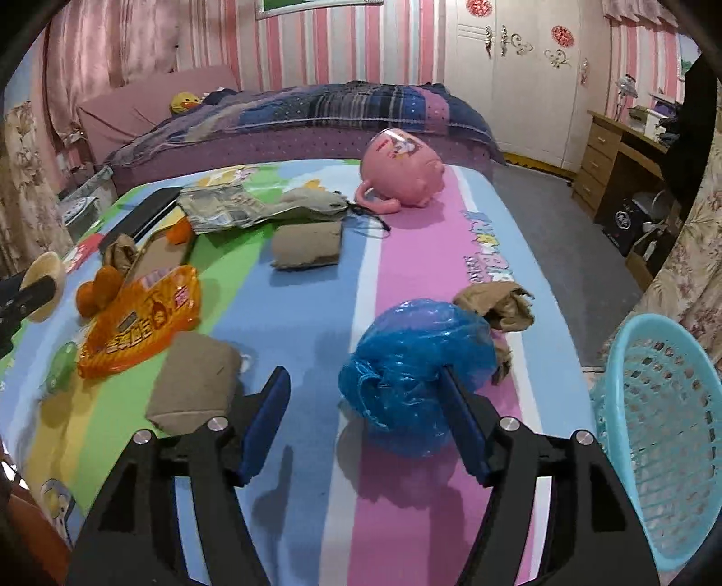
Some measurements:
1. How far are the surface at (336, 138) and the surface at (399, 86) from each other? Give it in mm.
Around 1012 millimeters.
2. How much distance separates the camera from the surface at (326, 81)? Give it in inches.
Around 87.3 inches.
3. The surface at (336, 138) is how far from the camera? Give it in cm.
Around 91.1 centimeters.
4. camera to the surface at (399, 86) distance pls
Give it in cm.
Around 143.6 centimeters.
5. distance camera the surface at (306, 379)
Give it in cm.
Around 15.5 centimeters.
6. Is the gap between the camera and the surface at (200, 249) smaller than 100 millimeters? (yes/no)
No.
